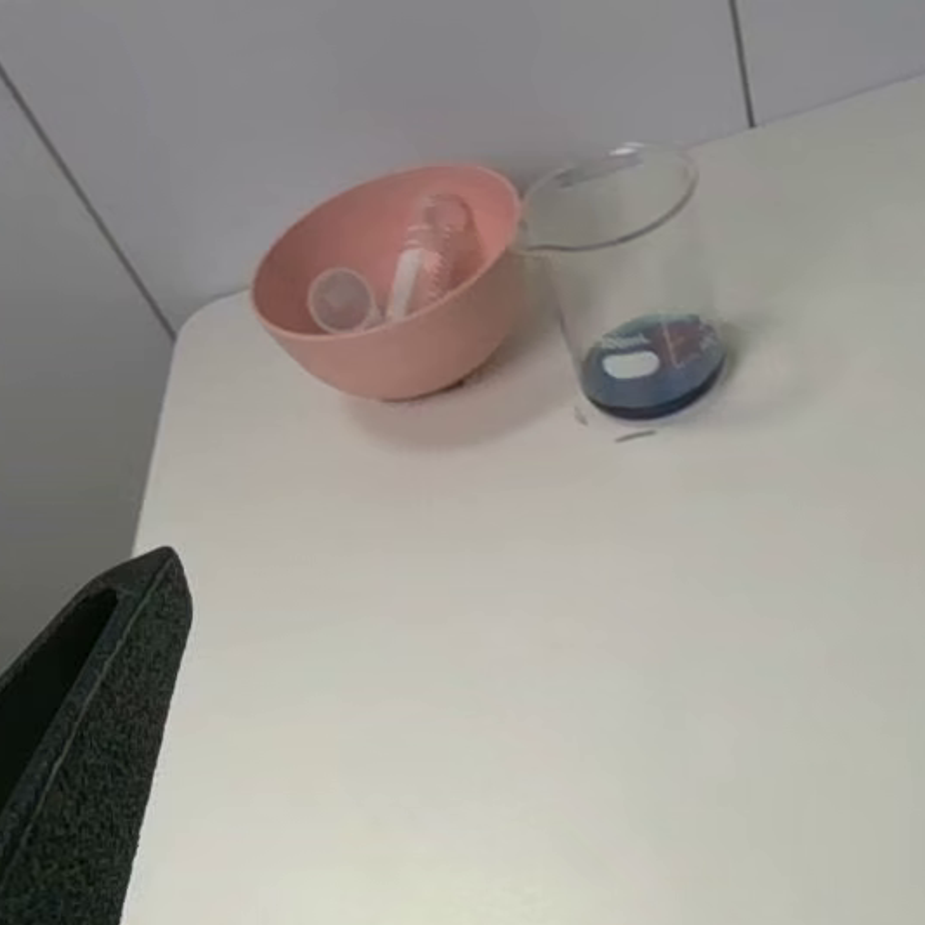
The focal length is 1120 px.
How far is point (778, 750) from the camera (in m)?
0.418
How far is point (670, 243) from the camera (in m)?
0.513
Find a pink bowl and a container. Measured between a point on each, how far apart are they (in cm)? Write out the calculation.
Pink bowl: pixel (398, 346), depth ≈ 54.2 cm
Container: pixel (629, 278), depth ≈ 52.1 cm
Offset across the image ≈ 11.3 cm
Depth offset = 54.2 - 52.1 = 2.1 cm
Total distance = sqrt(offset across the image^2 + depth offset^2) = sqrt(11.3^2 + 2.1^2) = 11.5 cm
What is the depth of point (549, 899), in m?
0.408
